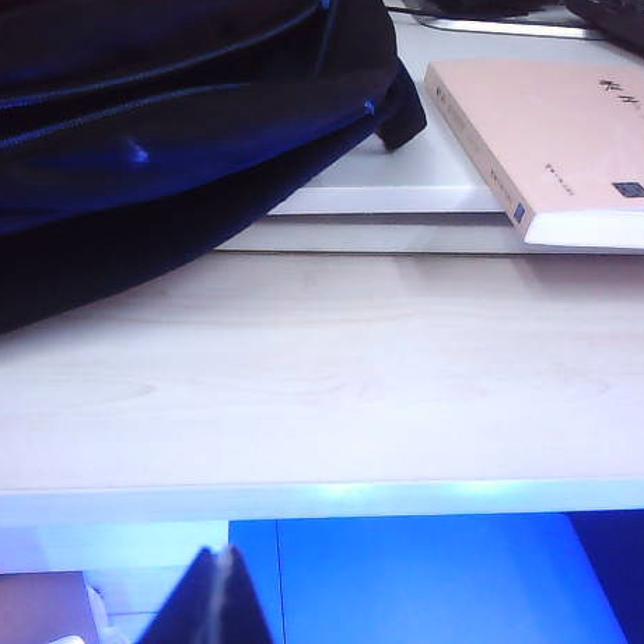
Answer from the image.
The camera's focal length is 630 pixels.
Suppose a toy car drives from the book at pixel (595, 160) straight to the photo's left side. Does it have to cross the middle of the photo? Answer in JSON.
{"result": "yes"}
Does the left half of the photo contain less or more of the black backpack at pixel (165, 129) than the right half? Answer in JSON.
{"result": "more"}
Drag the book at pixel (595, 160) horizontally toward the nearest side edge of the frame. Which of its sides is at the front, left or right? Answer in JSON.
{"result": "right"}
